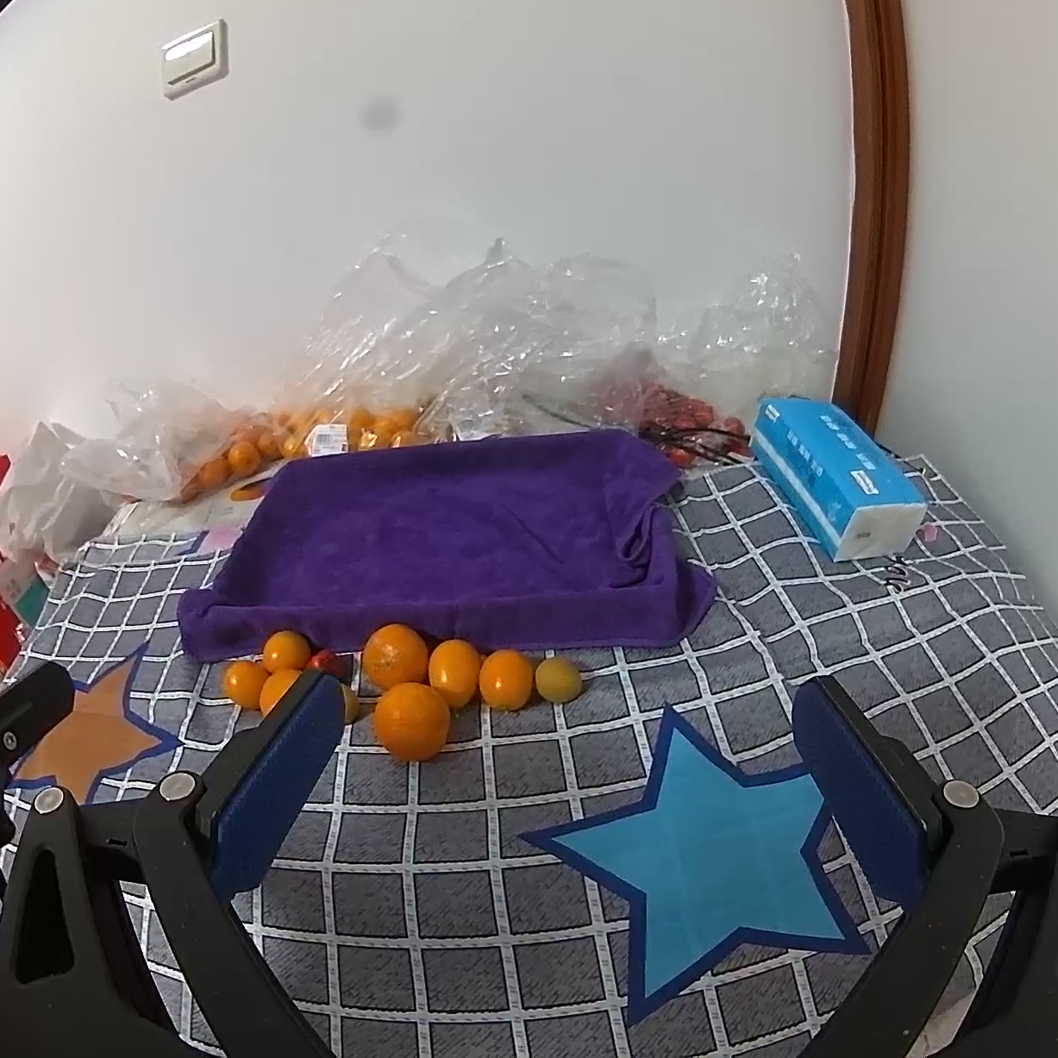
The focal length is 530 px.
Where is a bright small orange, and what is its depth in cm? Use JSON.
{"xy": [507, 674], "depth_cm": 28.5}
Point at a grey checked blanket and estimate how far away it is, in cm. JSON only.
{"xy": [407, 916], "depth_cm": 18.8}
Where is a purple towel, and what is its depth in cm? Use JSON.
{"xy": [541, 541], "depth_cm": 40.3}
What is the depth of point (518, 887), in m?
0.201
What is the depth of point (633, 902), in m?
0.195
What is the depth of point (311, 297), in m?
0.517
